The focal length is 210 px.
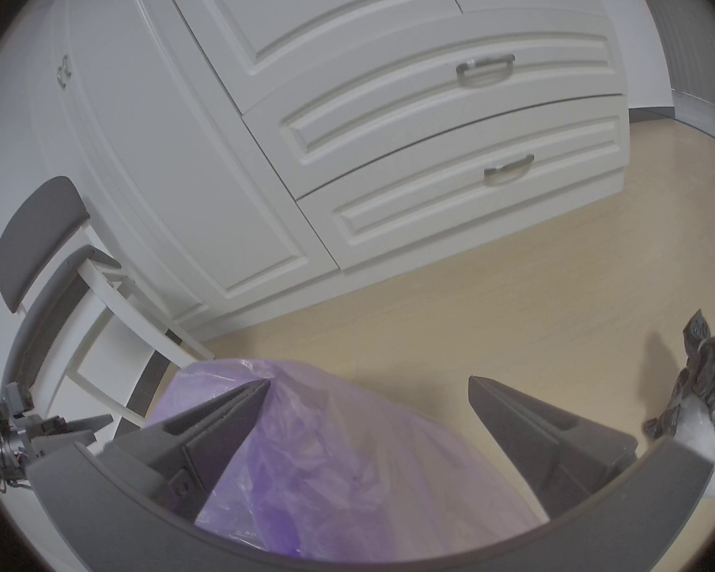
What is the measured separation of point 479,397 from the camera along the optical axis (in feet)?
0.264

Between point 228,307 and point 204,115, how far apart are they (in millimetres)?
506

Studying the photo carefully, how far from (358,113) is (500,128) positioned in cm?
24.7

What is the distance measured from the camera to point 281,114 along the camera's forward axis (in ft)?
0.915

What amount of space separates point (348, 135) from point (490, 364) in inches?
16.45

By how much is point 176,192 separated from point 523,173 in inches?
28.40

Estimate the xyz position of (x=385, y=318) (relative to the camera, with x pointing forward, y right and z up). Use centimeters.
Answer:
(43.6, 5.7, -6.7)

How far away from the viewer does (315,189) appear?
367 millimetres

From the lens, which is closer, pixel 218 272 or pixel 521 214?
pixel 521 214

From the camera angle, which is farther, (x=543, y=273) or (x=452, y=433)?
(x=543, y=273)

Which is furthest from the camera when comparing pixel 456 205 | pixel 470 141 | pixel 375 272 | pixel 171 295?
pixel 171 295

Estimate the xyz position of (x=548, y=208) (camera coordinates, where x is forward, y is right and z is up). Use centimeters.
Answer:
(36.1, 43.1, 17.1)

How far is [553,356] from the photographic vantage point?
0.738 ft

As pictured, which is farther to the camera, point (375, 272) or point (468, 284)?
point (375, 272)

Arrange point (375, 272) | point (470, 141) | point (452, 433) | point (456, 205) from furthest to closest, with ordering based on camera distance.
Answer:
point (375, 272) > point (456, 205) > point (470, 141) > point (452, 433)

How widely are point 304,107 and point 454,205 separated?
32.0 cm

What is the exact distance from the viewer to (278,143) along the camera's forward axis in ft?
1.015

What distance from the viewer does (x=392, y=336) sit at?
39.7cm

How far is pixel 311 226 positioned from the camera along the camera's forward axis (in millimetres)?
417

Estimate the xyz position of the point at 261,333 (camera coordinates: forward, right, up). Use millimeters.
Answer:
(609, -287, -144)

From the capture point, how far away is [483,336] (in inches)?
12.02

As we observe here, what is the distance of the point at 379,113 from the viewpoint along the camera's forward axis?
277 millimetres

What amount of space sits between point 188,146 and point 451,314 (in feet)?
1.948
